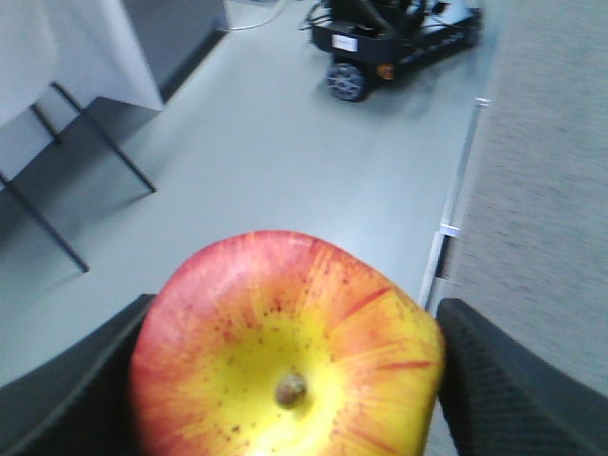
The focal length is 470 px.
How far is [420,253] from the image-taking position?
1.39 meters

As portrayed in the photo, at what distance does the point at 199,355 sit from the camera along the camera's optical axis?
0.09 meters

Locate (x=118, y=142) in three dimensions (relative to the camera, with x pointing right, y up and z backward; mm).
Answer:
(-703, 267, -1797)

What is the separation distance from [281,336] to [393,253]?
1.34 meters

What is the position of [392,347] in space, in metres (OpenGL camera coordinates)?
(0.018, -0.027, -0.093)

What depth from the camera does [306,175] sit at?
1630mm

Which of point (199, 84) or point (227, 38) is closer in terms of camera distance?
point (199, 84)

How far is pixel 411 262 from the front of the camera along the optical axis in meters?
1.37

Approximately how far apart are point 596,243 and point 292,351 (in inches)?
15.67

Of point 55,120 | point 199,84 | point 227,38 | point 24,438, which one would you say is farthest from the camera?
point 227,38

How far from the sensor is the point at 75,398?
0.240ft

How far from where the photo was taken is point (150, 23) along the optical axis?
68.74 inches

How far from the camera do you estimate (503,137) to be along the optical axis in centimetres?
49.3

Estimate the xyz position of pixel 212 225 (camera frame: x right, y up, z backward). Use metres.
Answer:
(-0.293, -0.041, -1.516)

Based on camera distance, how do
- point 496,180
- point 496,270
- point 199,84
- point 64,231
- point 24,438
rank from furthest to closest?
1. point 199,84
2. point 64,231
3. point 496,180
4. point 496,270
5. point 24,438

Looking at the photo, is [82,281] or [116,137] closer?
[82,281]

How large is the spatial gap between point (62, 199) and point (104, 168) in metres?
0.18

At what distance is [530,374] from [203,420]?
5.8 cm

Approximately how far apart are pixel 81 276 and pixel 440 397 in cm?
149.4

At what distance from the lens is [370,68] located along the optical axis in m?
1.84

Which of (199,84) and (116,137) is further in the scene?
(199,84)

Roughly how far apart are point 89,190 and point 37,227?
0.668 feet

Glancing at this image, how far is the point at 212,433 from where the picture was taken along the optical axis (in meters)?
0.09
